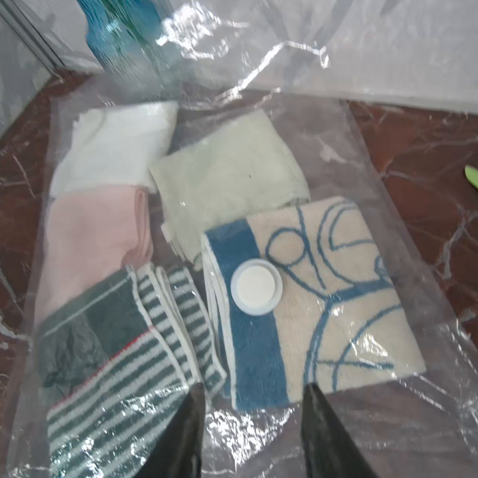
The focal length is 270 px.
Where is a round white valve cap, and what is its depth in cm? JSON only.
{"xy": [256, 288], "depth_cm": 28.9}
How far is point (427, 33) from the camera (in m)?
0.343
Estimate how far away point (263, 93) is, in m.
0.457
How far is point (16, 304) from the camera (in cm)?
39.7
